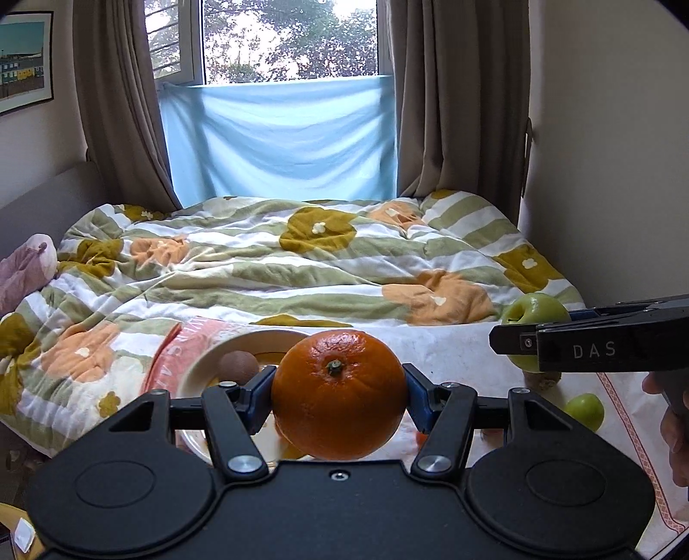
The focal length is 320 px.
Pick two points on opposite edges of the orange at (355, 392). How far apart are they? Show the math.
Real size ≈ 5.2 cm
Opposite edges: (272, 403), (406, 386)
Size in the image = √((406 − 272)² + (403 − 386)²) = 135 px
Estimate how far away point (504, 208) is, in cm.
136.0
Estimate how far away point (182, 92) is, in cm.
119.8
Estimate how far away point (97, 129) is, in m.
1.077
